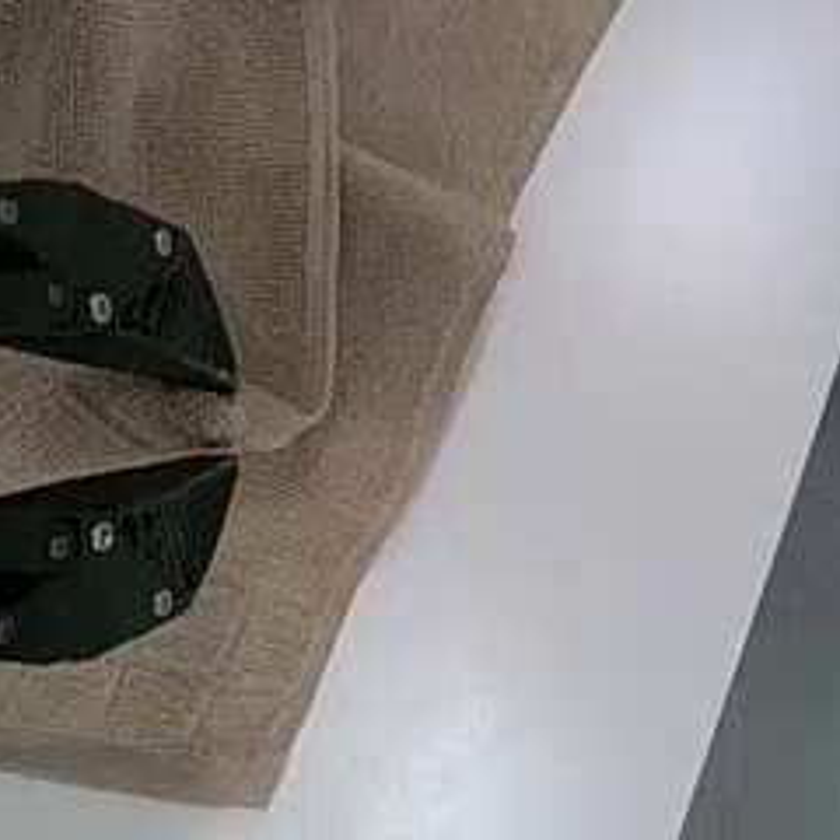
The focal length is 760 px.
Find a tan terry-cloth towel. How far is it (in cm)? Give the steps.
Location: (166, 722)
Opposite edges: (67, 780), (503, 228)
Apparent size = √((503 - 67)² + (780 - 228)²) = 703 px
Physical size ≈ 21.5 cm
Depth = focal length × physical size / apparent size = 760 × 21.5 / 703 = 23.2 cm
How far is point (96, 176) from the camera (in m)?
0.21
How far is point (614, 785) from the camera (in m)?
0.33
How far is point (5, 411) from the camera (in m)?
0.20
